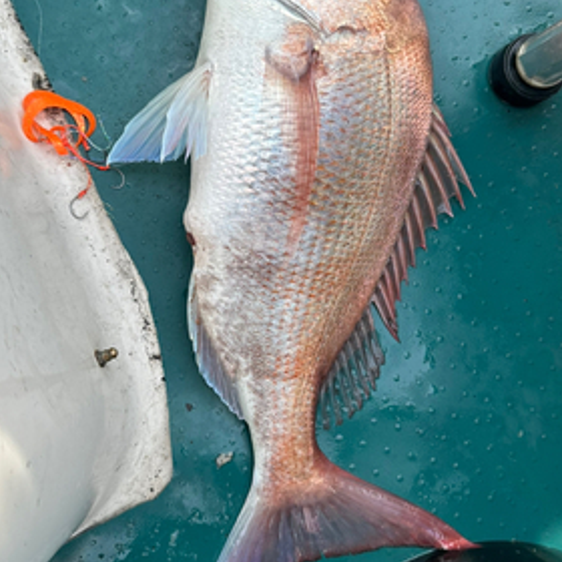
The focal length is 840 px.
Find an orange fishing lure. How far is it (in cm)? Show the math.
Pixel: (61, 131)
Opposite edges: (29, 93), (101, 169)
Size in the image = √((101 − 29)² + (169 − 93)²) = 105 px
Real size ≈ 6.3 cm
Depth = focal length × real size ÷ size in the image = 840 × 6.3 ÷ 105 = 50.4 cm
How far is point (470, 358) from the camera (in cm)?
54.8
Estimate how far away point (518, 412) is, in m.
0.549
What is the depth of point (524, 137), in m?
0.555
